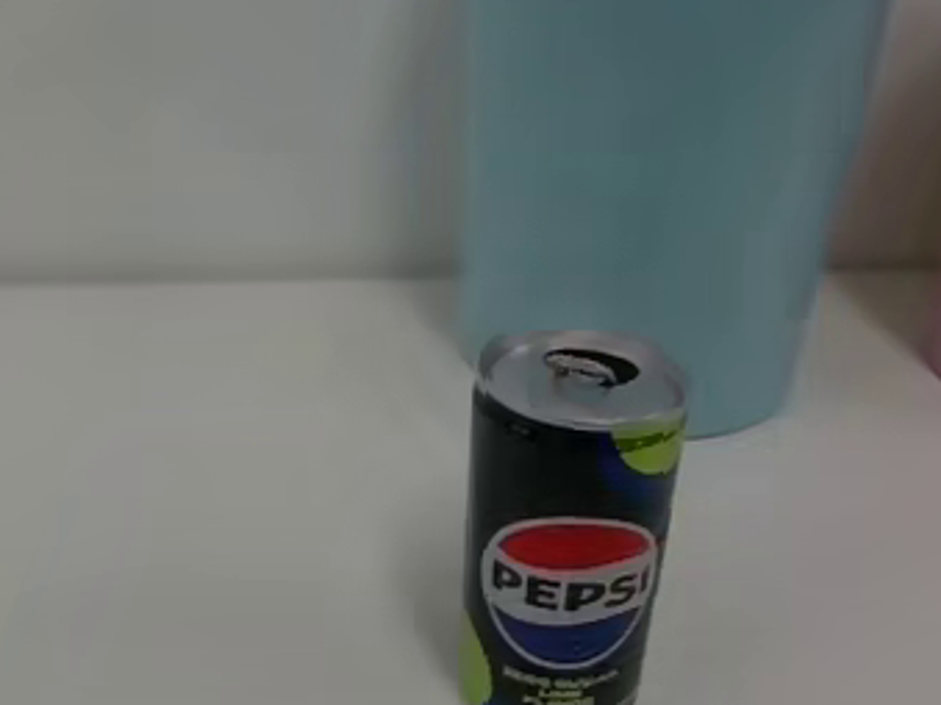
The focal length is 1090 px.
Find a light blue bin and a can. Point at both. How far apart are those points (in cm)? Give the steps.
Light blue bin: at (681, 81), depth ≈ 36.5 cm
Can: at (578, 534), depth ≈ 25.8 cm
Offset across the image ≈ 15.3 cm
Depth offset = 36.5 - 25.8 = 10.7 cm
Total distance = √(offset across the image² + depth offset²) = √(15.3² + 10.7²) = 18.7 cm
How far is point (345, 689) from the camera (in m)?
0.31
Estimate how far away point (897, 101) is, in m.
0.58
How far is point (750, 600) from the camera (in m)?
0.37
